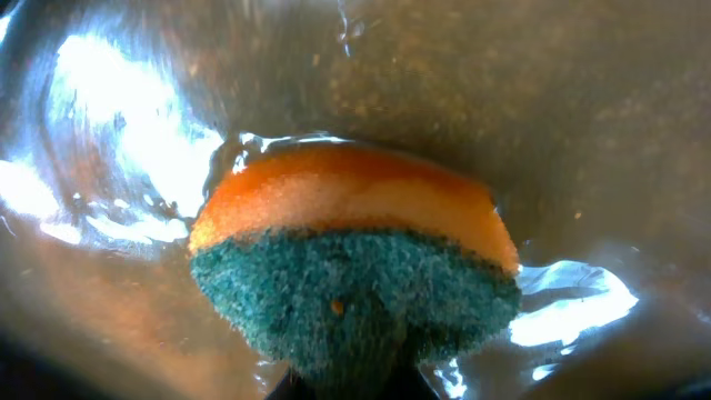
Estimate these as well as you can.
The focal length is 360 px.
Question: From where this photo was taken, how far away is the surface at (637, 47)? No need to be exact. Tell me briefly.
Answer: Around 66 mm.

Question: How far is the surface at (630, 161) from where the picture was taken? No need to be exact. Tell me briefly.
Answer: I'd estimate 76 mm.

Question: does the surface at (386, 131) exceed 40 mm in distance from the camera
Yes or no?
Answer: yes

